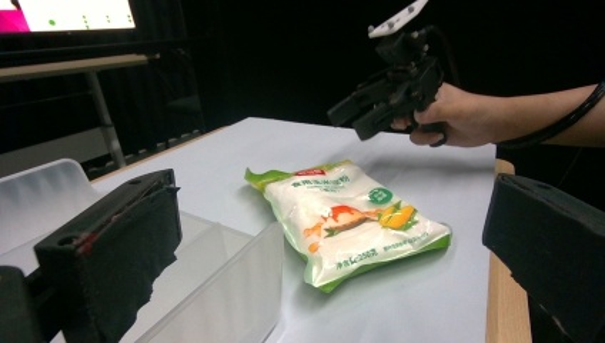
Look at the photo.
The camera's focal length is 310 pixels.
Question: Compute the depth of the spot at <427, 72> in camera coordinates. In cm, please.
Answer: ~33.0 centimeters.

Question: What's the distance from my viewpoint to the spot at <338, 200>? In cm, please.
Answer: ~31.0 centimeters.

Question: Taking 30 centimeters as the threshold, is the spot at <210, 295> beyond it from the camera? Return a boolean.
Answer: False

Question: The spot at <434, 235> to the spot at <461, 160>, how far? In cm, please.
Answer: ~23.6 centimeters.

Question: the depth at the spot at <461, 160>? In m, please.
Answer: ~0.453 meters.

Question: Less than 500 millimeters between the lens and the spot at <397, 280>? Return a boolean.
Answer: True

